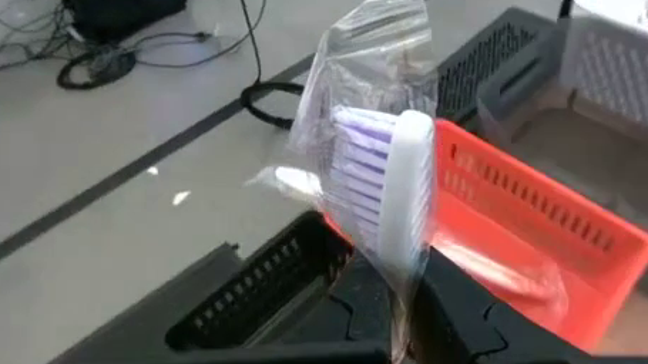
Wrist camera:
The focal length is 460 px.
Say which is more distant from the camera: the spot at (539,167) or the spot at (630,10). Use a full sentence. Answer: From the camera's viewpoint, the farther of the spot at (539,167) and the spot at (630,10) is the spot at (630,10).
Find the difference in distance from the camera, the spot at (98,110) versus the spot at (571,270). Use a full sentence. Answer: The range offset of the spot at (98,110) beyond the spot at (571,270) is 1.56 m.
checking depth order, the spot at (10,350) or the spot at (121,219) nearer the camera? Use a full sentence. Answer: For the spot at (10,350) versus the spot at (121,219), closer to the camera is the spot at (10,350).
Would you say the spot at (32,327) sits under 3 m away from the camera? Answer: Yep.
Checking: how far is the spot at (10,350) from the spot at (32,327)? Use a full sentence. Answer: As the crow flies, the spot at (10,350) to the spot at (32,327) is 0.07 m.
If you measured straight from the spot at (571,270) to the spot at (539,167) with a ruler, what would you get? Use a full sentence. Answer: The Euclidean distance from the spot at (571,270) to the spot at (539,167) measures 0.09 m.
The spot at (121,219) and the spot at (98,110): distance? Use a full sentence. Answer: As the crow flies, the spot at (121,219) to the spot at (98,110) is 0.60 m.
